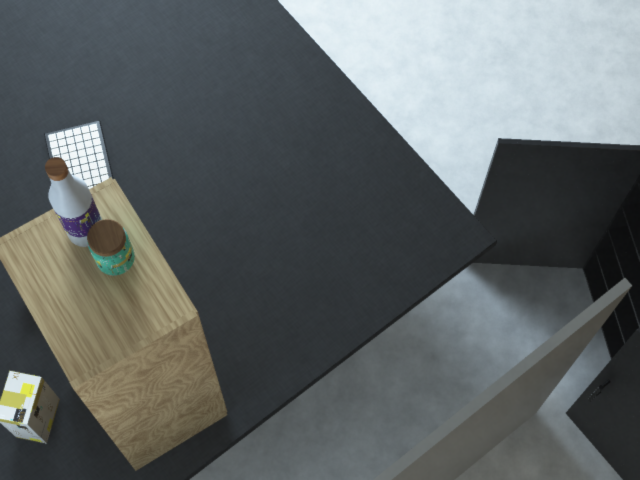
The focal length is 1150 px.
**Question:** which one is more distant the box at pixel [28, 407] or the bottle at pixel [71, 201]
**Answer:** the box

**Question:** which one is more distant the spot at pixel [608, 95] or the jar at pixel [110, 247]
**Answer:** the spot at pixel [608, 95]

**Question:** which one is more distant the spot at pixel [498, 197] or the spot at pixel [210, 406]
**Answer:** the spot at pixel [498, 197]

**Question:** which one is more distant the spot at pixel [38, 226] or the spot at pixel [10, 41]
**Answer:** the spot at pixel [10, 41]

**Question:** Tell me the distance from the camera to the spot at pixel [198, 430]. Give it in m.
**Answer:** about 2.36 m

